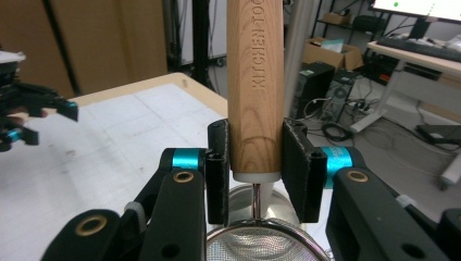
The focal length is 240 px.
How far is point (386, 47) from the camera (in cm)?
130.2
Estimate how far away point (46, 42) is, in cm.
149.8
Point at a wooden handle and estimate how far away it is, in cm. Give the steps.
Location: (254, 19)
Endpoints: (228, 91), (283, 91)
Size in pixels = 283 - 228 = 55 px
True size ≈ 2.3 cm
Depth = focal length · true size / size in pixels = 240 · 2.3 / 55 = 10.0 cm
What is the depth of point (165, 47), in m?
2.097
